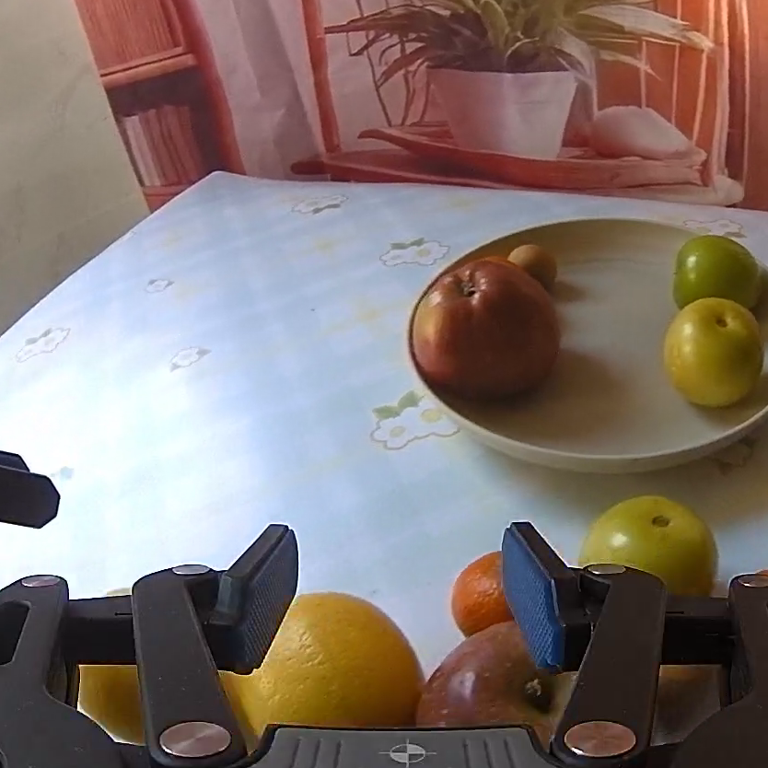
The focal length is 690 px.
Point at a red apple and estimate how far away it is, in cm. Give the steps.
Pixel: (484, 329)
Endpoints: (411, 328), (558, 328)
Apparent span = 558 − 411 = 147 px
True span ≈ 6.6 cm
Distance from the camera = focal length × true span / apparent span = 690 × 6.6 / 147 = 31.0 cm
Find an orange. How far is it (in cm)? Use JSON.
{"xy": [479, 603], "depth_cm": 21.2}
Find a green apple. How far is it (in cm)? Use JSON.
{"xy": [715, 267], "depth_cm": 30.7}
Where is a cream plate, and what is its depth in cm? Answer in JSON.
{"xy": [607, 413], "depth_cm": 29.9}
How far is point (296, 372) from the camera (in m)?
0.375
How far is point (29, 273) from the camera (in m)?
1.005
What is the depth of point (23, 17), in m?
0.807
